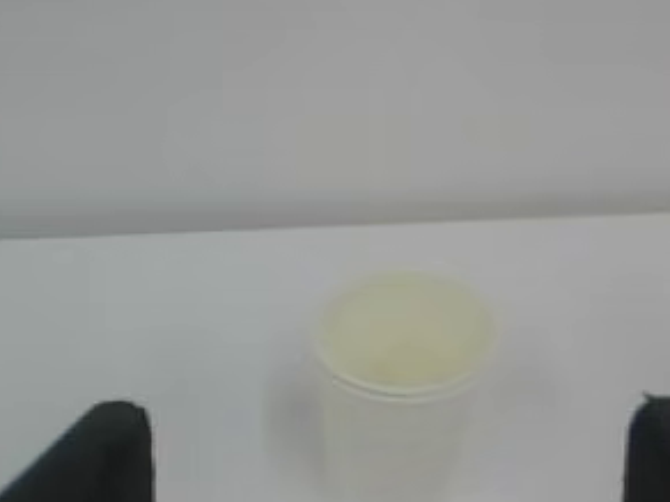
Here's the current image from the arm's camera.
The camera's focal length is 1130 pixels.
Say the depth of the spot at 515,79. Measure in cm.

The spot at 515,79 lies at roughly 59 centimetres from the camera.

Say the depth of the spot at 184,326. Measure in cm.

The spot at 184,326 lies at roughly 55 centimetres from the camera.

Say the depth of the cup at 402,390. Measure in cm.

The cup at 402,390 lies at roughly 40 centimetres from the camera.

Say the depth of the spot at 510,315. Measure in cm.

The spot at 510,315 lies at roughly 56 centimetres from the camera.

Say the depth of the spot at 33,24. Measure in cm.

The spot at 33,24 lies at roughly 54 centimetres from the camera.

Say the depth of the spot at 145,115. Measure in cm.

The spot at 145,115 lies at roughly 59 centimetres from the camera.

